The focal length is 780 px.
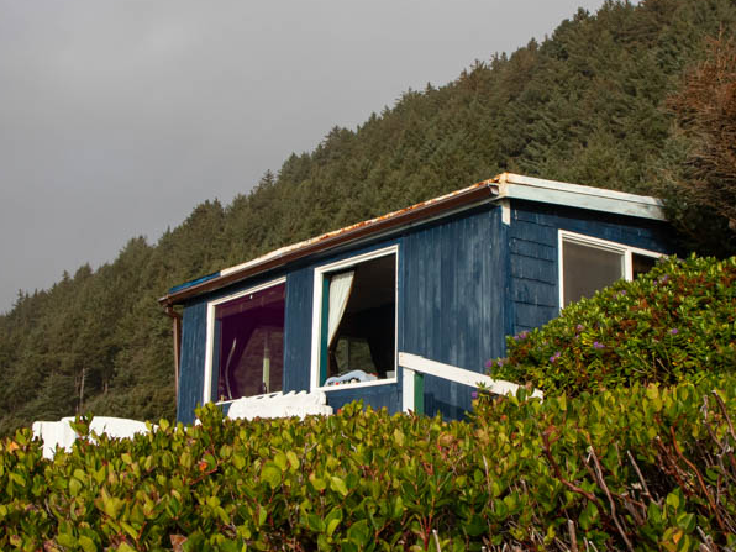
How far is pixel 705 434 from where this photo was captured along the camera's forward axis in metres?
2.35

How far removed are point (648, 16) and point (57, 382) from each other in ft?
149

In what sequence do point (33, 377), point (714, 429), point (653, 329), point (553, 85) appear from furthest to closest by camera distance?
1. point (33, 377)
2. point (553, 85)
3. point (653, 329)
4. point (714, 429)

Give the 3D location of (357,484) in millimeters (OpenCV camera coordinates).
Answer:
(-27, 556, 2097)

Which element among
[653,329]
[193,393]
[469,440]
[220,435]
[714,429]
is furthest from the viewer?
[193,393]

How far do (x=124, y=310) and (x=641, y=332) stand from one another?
2153 inches

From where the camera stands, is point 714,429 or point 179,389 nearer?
point 714,429

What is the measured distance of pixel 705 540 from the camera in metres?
1.62

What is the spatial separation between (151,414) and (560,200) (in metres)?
32.1

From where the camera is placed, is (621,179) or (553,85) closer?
(621,179)

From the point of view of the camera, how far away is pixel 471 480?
2263 mm

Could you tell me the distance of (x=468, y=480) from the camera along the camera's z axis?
2255 mm

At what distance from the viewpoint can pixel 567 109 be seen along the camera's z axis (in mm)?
39894

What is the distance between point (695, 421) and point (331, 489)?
1.22 meters

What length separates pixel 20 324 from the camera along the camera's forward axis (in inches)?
3107

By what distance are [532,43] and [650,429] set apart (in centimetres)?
5600

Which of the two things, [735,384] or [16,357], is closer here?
[735,384]

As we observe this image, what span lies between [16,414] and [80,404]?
7.23 m

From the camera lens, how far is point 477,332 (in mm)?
9211

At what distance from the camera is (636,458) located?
2.40 m

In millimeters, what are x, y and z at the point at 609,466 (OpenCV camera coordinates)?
(682, 537, 2196)

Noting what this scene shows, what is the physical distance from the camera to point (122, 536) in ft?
6.43

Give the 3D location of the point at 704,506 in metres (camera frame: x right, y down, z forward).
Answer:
(0.91, 0.62, 2.09)
